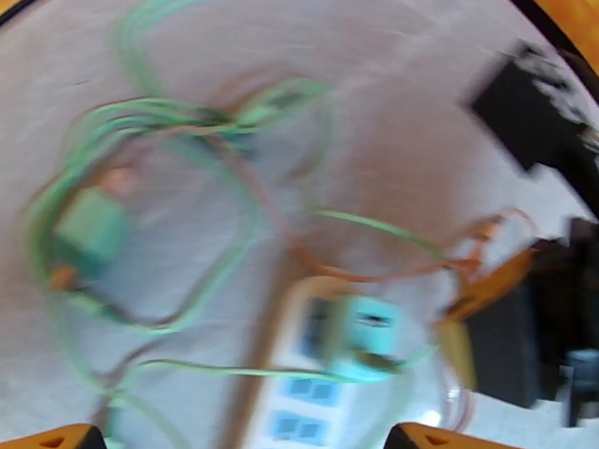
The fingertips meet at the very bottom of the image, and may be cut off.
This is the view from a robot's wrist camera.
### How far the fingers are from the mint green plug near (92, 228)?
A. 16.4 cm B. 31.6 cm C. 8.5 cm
A

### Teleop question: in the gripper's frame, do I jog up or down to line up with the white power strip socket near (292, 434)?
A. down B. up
A

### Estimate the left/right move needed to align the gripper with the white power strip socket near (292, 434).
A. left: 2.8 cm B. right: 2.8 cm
B

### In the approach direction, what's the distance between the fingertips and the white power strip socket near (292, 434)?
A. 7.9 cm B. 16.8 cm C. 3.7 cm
A

